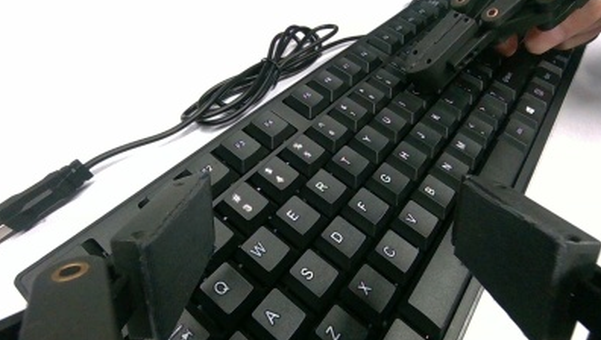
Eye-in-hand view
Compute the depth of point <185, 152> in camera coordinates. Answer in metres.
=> Roughly 0.170 metres
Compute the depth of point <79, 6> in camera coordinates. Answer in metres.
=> Roughly 0.243 metres
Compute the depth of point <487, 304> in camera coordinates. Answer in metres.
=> Roughly 0.137 metres
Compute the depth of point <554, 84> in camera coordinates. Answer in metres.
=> Roughly 0.216 metres
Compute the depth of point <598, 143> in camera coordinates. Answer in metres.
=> Roughly 0.210 metres
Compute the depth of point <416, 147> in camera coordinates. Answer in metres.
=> Roughly 0.163 metres
